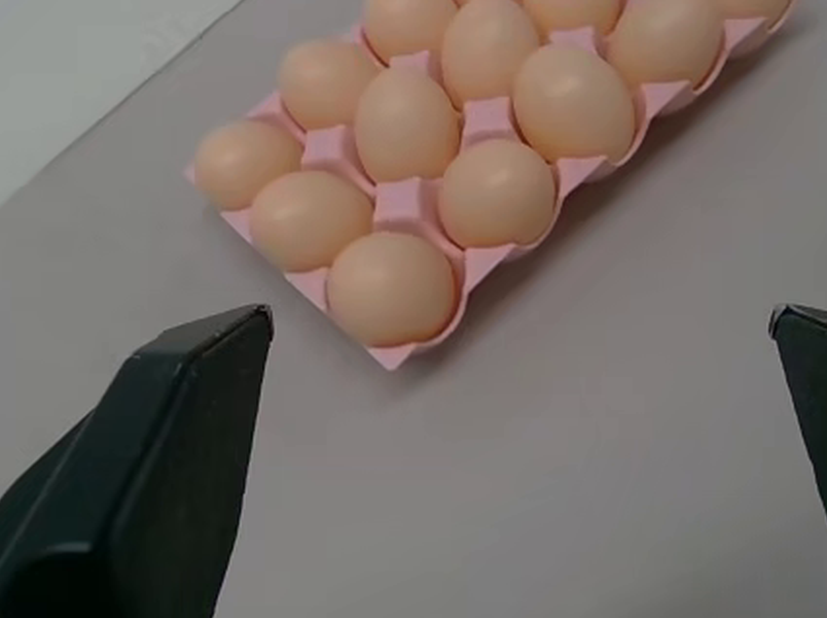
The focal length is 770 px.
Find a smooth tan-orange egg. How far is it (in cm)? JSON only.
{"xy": [405, 127], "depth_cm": 27.4}
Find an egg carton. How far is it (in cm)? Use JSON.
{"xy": [405, 205], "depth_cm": 26.7}
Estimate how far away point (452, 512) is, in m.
0.24
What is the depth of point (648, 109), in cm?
26.7
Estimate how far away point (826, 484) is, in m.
0.09
